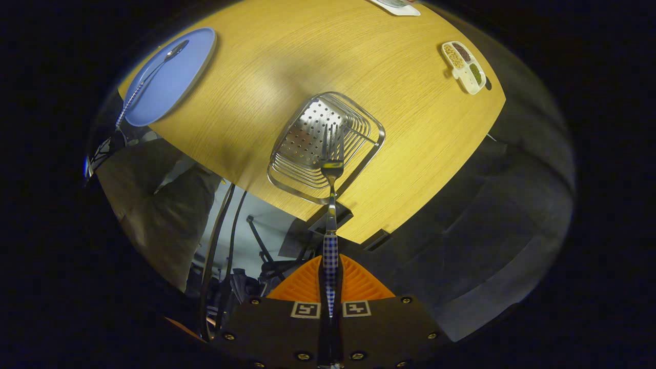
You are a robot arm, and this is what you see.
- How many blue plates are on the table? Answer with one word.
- One
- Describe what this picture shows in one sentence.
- A gripper holds a fork with a checkered handle over a metal wire basket on a wooden table, with a blue plate off to the left.
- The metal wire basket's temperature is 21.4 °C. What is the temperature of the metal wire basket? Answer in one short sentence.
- The metal wire basket is at 21.4 °C.
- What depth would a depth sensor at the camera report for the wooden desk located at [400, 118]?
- around 23.2 cm
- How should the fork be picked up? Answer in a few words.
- By the handle, away from the prongs.
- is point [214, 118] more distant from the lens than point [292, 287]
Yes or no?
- yes
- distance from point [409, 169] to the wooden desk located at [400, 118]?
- around 11.8 cm
